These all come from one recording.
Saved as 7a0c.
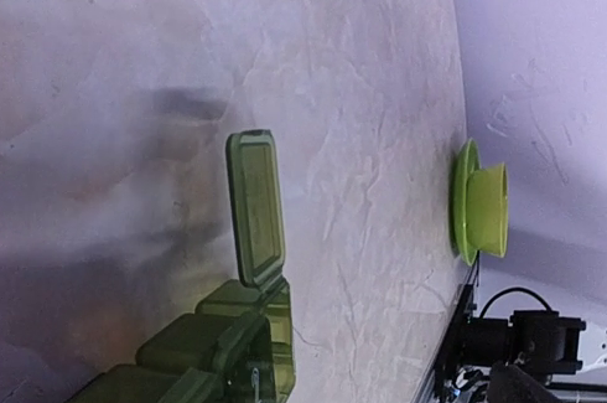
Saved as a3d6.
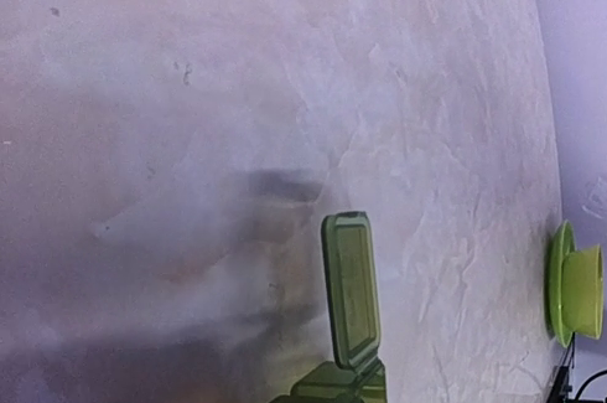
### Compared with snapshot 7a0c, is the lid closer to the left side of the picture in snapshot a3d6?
No.

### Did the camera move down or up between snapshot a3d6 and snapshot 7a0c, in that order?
Down.

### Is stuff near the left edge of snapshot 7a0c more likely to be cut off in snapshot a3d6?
No.

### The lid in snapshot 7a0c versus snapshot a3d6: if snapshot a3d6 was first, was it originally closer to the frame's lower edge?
Yes.

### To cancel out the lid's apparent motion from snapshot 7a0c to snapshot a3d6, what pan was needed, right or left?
Right.

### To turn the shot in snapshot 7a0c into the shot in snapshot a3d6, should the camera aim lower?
No.

